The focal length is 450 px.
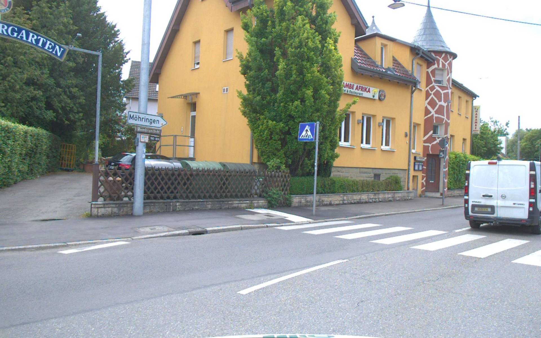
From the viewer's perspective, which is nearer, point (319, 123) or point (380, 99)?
point (319, 123)

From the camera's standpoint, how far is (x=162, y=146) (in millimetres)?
22371

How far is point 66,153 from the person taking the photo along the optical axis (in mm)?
27267

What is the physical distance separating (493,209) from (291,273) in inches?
292

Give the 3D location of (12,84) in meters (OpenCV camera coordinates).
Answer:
(-12.28, -3.65, 21.31)

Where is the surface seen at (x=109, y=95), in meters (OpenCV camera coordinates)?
(-10.26, -4.21, 28.27)

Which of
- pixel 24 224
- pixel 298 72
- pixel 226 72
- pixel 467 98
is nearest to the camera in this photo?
pixel 24 224

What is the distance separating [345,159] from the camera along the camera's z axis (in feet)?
70.2

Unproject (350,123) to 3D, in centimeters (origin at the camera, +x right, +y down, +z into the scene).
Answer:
(367, -196, 2197)

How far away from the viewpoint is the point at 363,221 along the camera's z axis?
14.6 meters

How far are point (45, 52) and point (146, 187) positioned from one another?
4.08 metres

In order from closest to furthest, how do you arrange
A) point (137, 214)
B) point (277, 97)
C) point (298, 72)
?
1. point (137, 214)
2. point (298, 72)
3. point (277, 97)

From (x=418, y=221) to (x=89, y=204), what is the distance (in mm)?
10448

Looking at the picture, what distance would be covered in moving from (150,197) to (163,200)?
41 centimetres

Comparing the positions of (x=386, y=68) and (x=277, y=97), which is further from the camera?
(x=386, y=68)

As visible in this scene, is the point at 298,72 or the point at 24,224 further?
the point at 298,72

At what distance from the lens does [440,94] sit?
26616 millimetres

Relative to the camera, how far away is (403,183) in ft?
80.5

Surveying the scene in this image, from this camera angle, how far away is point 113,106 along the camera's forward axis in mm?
26595

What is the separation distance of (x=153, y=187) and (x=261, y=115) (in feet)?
19.0

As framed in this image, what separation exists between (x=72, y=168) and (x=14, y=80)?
8.36 meters

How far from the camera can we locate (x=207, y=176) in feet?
45.9

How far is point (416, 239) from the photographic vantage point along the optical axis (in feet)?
35.8
